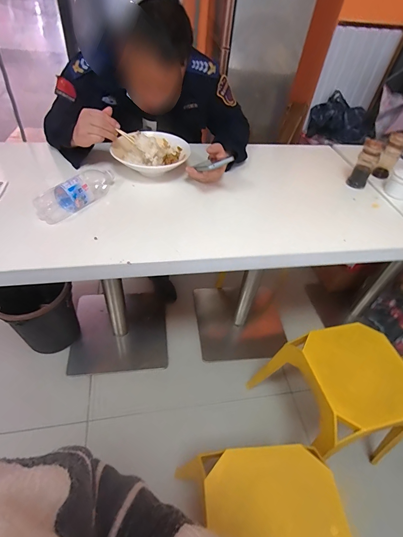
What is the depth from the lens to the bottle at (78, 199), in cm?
74.7
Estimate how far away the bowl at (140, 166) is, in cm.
87.1
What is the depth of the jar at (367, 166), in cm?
90.7
